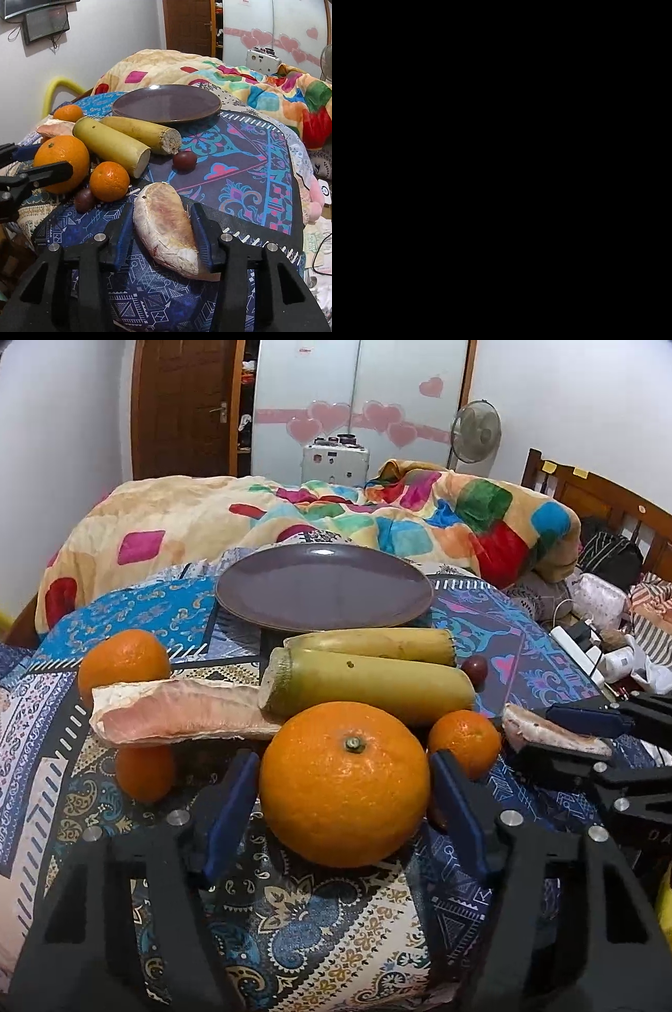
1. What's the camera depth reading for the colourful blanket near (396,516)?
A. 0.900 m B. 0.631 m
B. 0.631 m
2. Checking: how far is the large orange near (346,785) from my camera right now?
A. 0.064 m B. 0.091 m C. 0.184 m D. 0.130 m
B. 0.091 m
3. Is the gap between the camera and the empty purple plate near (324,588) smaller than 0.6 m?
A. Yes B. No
A. Yes
